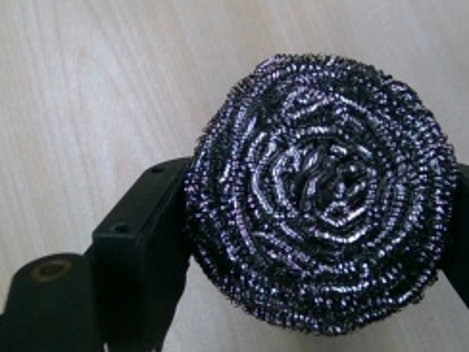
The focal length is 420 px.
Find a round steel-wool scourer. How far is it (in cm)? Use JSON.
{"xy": [321, 179], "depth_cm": 7.4}
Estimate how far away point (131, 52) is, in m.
0.154
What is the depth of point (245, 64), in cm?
15.2
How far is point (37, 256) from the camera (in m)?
0.148
